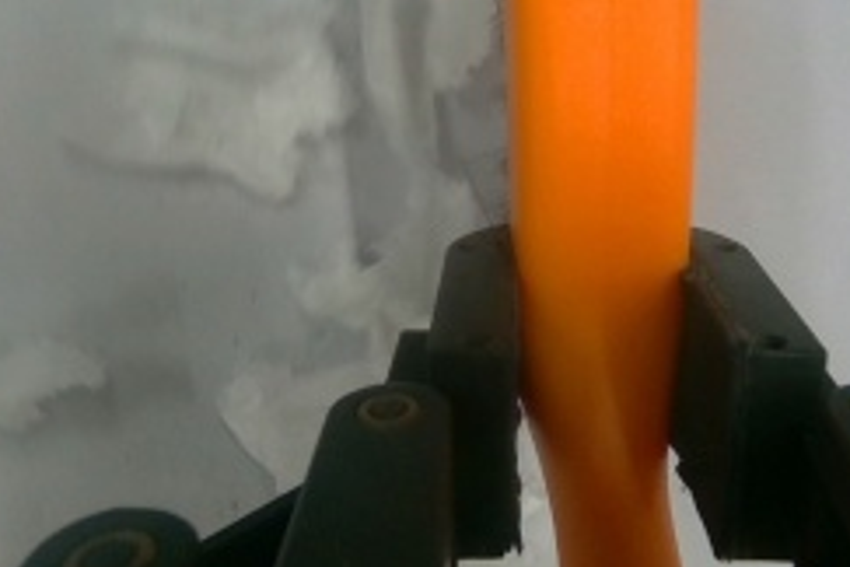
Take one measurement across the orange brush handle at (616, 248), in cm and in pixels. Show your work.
Physical span ≈ 2.0 cm
Endpoints: (519, 248), (687, 248)
Span in the image = 687 − 519 = 168 px
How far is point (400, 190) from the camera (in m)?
0.176
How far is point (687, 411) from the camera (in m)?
0.091
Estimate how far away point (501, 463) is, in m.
0.079
